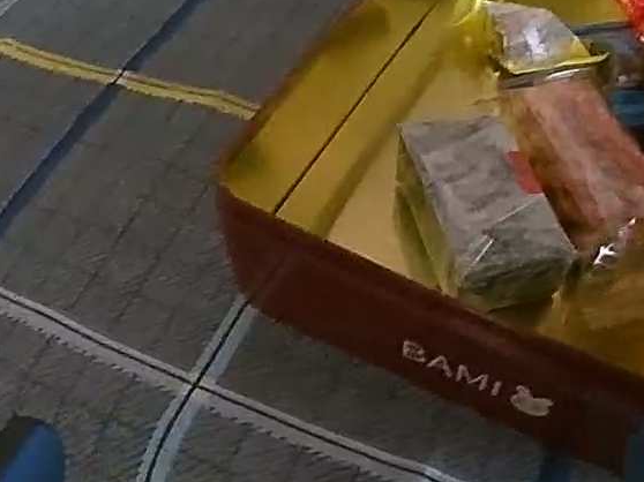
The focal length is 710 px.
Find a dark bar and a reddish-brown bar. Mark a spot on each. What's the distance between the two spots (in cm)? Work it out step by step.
Dark bar: pixel (483, 213), depth ≈ 20.7 cm
Reddish-brown bar: pixel (598, 173), depth ≈ 22.7 cm
Offset across the image ≈ 4.6 cm
Depth offset = 22.7 − 20.7 = 2.0 cm
Total distance = √(offset across the image² + depth offset²) = √(4.6² + 2.0²) = 5.0 cm
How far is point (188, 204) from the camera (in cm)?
24.9
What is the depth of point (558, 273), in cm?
20.8
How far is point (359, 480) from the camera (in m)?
0.19
